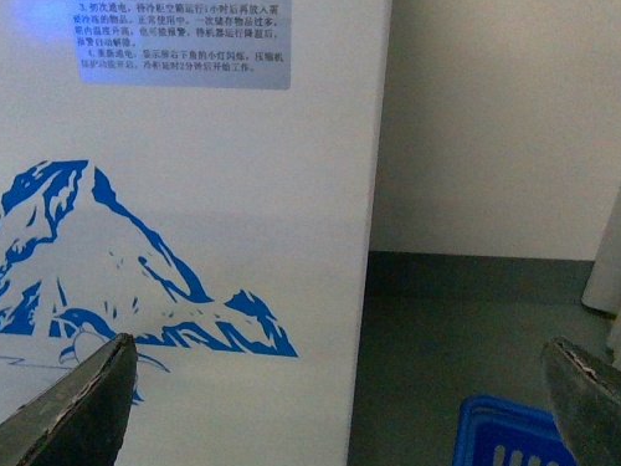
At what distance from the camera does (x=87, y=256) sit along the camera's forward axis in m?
0.299

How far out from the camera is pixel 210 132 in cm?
25.6

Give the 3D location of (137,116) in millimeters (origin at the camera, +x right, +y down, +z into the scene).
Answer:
(-90, -60, 253)

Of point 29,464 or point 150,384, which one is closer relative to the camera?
point 29,464

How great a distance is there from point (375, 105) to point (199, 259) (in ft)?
0.435

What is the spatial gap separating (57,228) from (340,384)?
20.5cm

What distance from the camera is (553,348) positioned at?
0.319 ft

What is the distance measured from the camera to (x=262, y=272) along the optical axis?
29.3 centimetres

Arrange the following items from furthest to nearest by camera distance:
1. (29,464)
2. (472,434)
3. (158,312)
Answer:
(472,434) → (158,312) → (29,464)

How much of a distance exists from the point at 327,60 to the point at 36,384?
1.017 feet

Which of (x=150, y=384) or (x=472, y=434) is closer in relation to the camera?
(x=150, y=384)

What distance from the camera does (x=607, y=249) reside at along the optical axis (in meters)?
0.941

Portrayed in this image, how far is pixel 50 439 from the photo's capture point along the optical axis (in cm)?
6.8

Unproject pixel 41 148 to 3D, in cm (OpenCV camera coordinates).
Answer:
(-14.6, -4.6, 26.4)

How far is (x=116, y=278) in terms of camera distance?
30.2 cm

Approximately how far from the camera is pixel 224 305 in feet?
1.003

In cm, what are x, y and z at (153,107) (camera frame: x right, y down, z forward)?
(-8.0, -6.4, 25.1)

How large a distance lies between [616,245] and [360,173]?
2.783ft

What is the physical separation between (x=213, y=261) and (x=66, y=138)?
0.104 metres

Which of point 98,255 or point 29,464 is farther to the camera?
point 98,255

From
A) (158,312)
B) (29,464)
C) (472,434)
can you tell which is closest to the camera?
(29,464)

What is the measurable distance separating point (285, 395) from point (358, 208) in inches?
5.91

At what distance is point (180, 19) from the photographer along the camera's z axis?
0.230 metres
